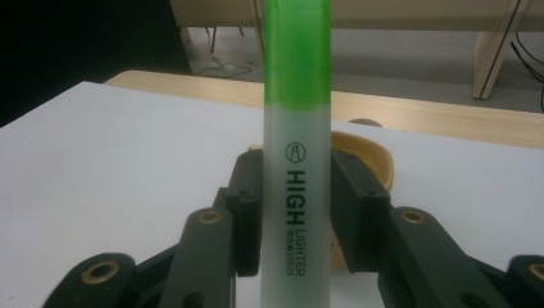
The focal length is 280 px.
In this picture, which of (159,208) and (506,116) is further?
(506,116)

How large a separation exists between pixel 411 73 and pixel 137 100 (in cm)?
157.5

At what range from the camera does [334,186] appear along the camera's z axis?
8.5cm

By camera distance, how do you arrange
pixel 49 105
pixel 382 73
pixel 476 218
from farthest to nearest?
pixel 382 73 > pixel 49 105 > pixel 476 218

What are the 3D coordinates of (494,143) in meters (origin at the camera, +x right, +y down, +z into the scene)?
(0.245, -0.012, 0.304)

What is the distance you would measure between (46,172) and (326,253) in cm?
40.4

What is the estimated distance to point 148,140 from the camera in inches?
14.56

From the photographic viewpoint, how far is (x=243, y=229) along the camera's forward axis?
6.9cm

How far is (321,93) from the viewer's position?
8.3cm

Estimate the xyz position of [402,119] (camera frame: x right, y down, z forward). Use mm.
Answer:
(166, -43, 354)

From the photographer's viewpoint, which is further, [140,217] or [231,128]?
[231,128]

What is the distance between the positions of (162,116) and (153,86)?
0.502 ft

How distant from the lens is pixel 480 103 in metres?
1.335

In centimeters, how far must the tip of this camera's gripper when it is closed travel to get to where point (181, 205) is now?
19.7

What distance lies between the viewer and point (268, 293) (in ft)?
0.277

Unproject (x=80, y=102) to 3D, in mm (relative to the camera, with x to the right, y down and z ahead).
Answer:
(-335, -91, 485)

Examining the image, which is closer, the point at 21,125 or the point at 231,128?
the point at 231,128

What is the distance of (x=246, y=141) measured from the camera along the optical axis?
33.7 centimetres

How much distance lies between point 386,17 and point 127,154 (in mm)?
1344

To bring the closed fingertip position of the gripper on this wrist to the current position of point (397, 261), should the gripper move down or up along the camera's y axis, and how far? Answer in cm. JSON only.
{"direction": "down", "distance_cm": 1.8}

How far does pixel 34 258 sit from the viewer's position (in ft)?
0.843

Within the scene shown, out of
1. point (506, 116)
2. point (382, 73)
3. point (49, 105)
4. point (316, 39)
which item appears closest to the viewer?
point (316, 39)

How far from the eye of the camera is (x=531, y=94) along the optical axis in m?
1.335

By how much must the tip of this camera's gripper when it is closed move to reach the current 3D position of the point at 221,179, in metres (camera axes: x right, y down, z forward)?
(-0.062, 0.020, 0.185)

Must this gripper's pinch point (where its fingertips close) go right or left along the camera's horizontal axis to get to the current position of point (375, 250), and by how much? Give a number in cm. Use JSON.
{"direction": "right", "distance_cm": 1.8}

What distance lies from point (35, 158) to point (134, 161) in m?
0.159

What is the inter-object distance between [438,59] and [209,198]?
72.90 inches
